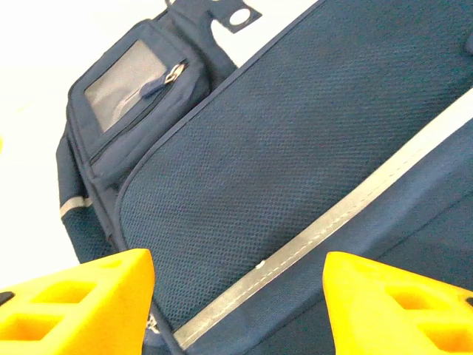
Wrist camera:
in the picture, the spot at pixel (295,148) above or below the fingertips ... above
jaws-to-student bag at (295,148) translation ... right by 0.027 metres; up by 0.017 metres; forward by 0.058 metres
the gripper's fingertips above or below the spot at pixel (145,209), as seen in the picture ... below
